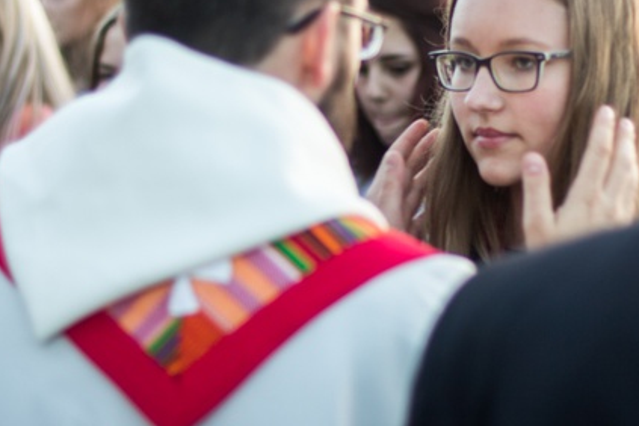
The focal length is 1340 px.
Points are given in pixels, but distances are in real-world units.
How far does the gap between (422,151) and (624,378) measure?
6.35 ft

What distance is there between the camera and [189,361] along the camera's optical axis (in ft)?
5.83

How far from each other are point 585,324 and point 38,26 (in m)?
4.18

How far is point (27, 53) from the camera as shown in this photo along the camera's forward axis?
515 centimetres

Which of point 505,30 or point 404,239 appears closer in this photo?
point 404,239

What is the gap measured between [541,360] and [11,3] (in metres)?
4.17

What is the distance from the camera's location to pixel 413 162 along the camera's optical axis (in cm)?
328

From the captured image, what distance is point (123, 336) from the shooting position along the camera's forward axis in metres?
1.82

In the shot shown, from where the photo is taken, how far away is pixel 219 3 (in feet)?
6.21

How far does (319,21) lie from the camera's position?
1938 millimetres

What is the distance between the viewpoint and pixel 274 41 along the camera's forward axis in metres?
1.91

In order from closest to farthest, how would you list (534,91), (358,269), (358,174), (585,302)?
(585,302) → (358,269) → (534,91) → (358,174)

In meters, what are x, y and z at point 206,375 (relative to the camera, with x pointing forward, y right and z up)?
(1.76, -0.15, -0.21)

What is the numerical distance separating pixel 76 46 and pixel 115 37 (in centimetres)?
146

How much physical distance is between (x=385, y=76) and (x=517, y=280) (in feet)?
9.88

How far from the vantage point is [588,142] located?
2.80m

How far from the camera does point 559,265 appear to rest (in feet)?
4.76

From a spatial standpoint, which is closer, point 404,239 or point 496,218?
point 404,239

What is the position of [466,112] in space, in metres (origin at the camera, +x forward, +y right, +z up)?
(2.99, 0.33, 0.22)

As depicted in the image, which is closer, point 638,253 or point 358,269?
point 638,253

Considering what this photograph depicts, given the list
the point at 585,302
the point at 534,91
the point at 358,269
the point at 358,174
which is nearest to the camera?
the point at 585,302

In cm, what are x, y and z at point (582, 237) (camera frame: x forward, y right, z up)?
(150, 30, -3)

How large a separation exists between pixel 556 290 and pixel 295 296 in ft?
1.46
